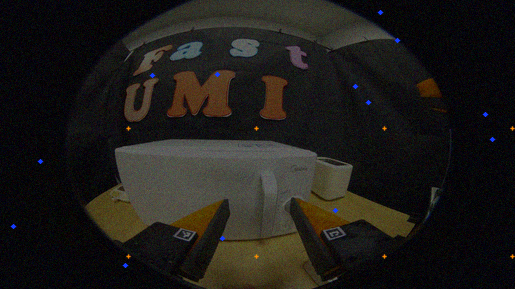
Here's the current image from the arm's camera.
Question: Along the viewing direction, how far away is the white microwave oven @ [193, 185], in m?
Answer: 0.167

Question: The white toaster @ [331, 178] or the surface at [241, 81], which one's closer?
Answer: white toaster @ [331, 178]

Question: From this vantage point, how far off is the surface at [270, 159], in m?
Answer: 0.176

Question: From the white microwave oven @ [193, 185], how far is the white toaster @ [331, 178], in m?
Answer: 0.427

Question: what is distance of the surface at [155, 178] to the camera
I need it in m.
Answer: 0.156

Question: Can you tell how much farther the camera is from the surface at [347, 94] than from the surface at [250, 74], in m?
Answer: 0.138

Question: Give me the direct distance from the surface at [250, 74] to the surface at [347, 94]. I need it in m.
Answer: 0.783

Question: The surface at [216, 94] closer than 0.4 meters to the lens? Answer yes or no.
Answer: No.

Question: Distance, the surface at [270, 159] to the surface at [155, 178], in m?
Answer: 0.191

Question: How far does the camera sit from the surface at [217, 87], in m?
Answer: 0.603

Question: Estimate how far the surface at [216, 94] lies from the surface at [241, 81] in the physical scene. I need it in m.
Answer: 0.166

